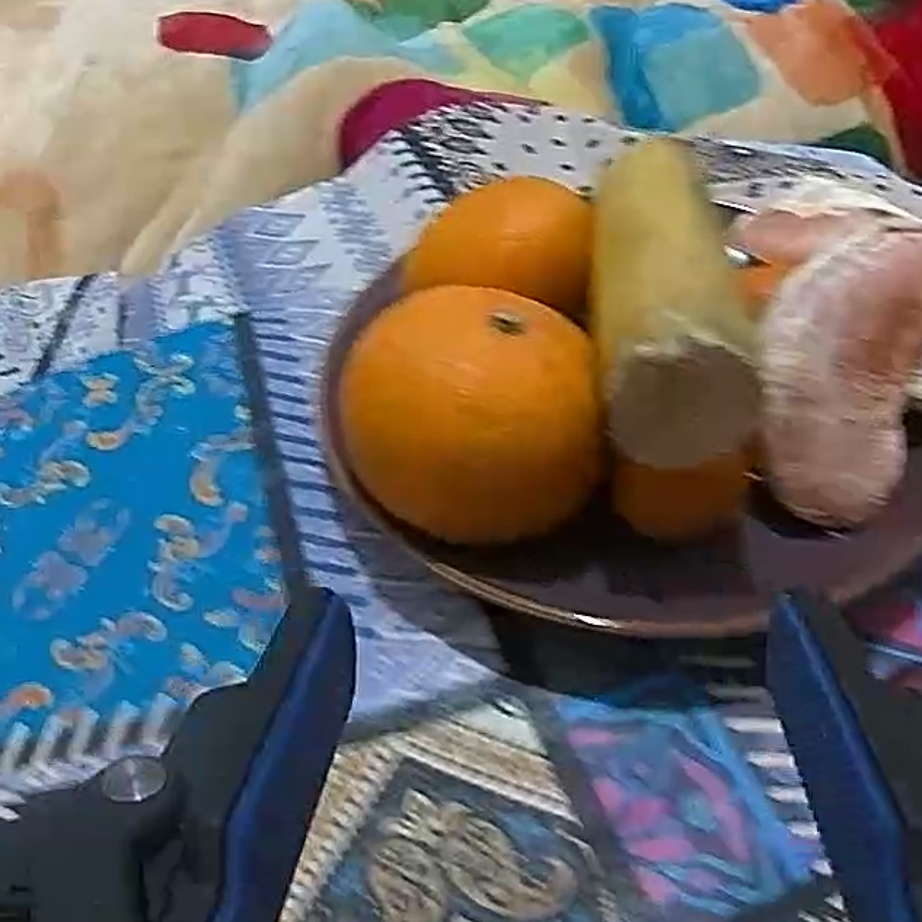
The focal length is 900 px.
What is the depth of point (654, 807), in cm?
17.9
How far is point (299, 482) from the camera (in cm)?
24.8
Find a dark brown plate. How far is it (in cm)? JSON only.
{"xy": [590, 573], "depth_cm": 21.4}
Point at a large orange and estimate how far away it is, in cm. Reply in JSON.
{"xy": [469, 408], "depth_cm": 19.3}
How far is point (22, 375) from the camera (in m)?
0.360
